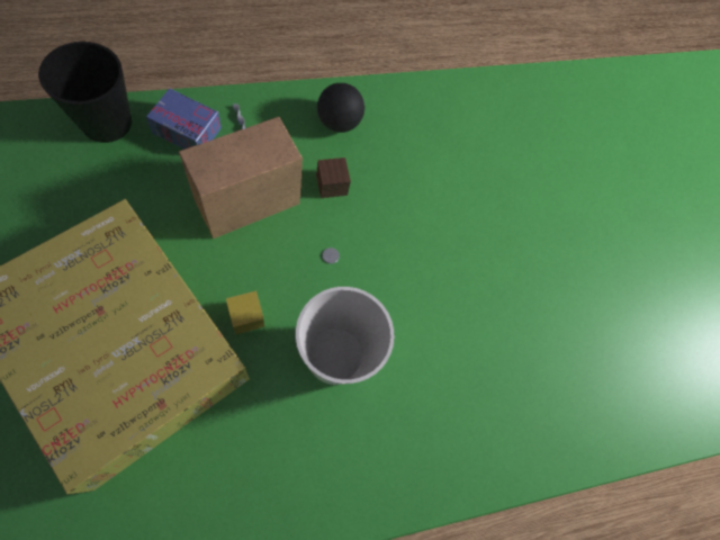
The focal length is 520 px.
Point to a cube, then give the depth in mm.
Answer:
(333, 178), 575 mm

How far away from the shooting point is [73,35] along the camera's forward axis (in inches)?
60.94

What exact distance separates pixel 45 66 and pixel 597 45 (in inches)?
72.50

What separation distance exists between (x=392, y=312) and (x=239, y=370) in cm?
18.1

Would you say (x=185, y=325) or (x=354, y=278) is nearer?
(x=185, y=325)

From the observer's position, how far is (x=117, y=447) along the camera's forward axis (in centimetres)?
42.2

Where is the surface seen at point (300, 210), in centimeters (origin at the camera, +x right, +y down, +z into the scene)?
(-6.7, -6.7, 59.1)

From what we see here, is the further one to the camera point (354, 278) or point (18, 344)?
point (354, 278)

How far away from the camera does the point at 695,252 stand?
645mm

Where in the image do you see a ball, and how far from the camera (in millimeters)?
(340, 107), 587 millimeters

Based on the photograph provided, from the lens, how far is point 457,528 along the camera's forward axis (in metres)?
1.21

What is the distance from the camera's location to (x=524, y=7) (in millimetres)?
1850

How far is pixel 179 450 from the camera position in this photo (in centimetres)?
48.6

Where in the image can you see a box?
(106, 348)

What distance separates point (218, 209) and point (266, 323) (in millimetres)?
125

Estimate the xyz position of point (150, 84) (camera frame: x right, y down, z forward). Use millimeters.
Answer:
(-614, -541, 1523)

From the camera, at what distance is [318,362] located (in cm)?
52.9

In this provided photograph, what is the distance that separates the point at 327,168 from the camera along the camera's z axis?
57.9 centimetres

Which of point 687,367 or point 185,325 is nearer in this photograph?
point 185,325

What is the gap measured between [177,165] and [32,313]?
0.730 feet
